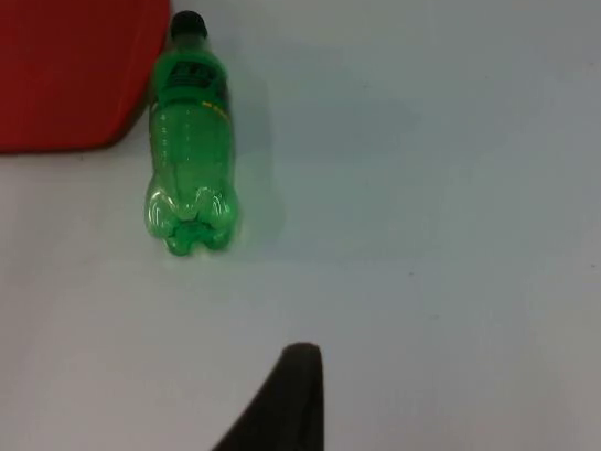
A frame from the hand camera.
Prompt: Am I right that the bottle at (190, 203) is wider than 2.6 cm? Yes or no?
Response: yes

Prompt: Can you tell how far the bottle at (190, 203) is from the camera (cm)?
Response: about 44.6 cm

